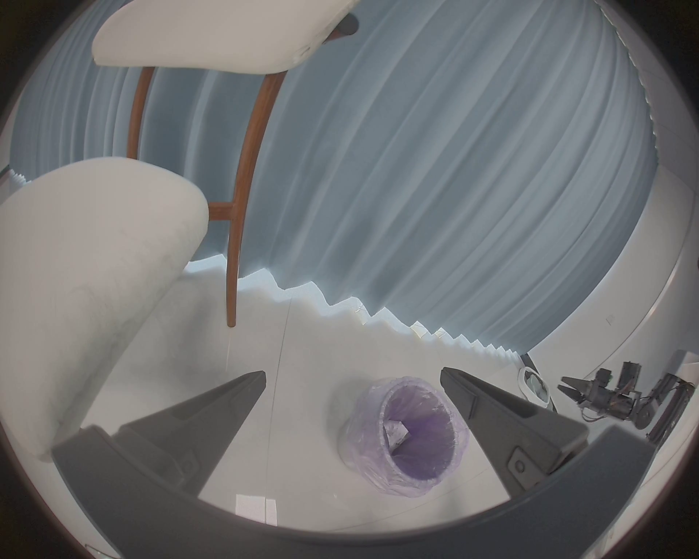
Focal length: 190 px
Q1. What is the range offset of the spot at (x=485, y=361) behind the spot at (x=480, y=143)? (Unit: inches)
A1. 25.1

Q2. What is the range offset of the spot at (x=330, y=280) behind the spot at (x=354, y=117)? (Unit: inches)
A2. 13.3

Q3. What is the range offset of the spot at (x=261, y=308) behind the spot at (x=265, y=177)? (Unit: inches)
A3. 7.3

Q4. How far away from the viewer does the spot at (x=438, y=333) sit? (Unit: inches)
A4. 40.8

